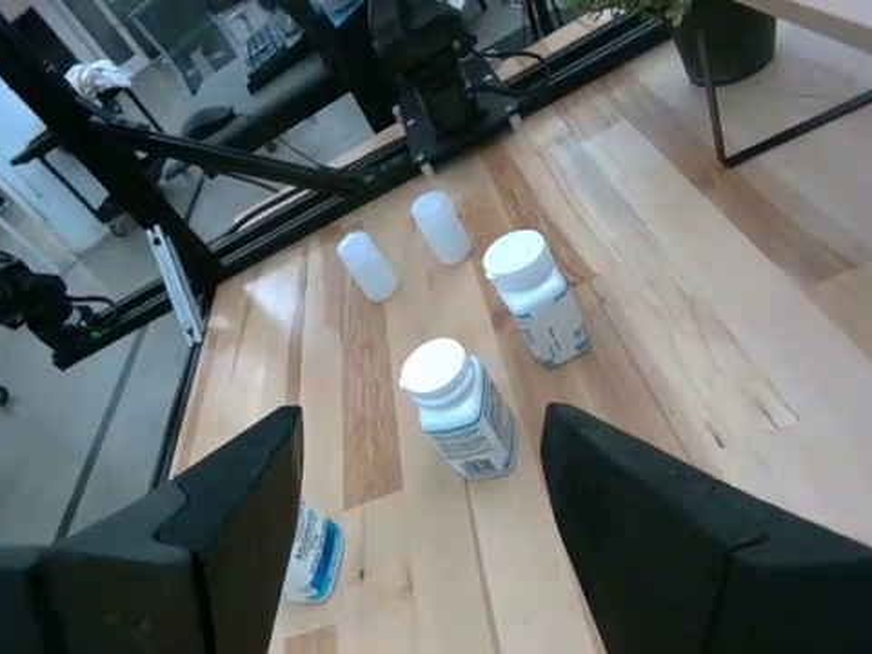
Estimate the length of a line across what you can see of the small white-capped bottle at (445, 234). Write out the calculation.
Actual size ≈ 6.8 cm
Endpoints: (425, 193), (459, 262)
Apparent size = √((459 - 425)² + (262 - 193)²) = 77 px
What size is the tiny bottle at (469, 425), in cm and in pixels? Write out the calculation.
Actual size ≈ 9.3 cm
Endpoints: (421, 345), (499, 474)
Apparent size = √((499 - 421)² + (474 - 345)²) = 151 px
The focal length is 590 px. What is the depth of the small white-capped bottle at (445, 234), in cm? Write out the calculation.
Distance from the camera = focal length × actual size / apparent size = 590 × 6.8 / 77 = 52.1 cm
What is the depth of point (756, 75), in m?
0.495
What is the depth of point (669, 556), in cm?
6.8
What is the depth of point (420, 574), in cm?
34.4
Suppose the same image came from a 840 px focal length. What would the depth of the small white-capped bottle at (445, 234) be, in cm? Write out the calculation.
Distance from the camera = focal length × actual size / apparent size = 840 × 6.8 / 77 = 74.2 cm
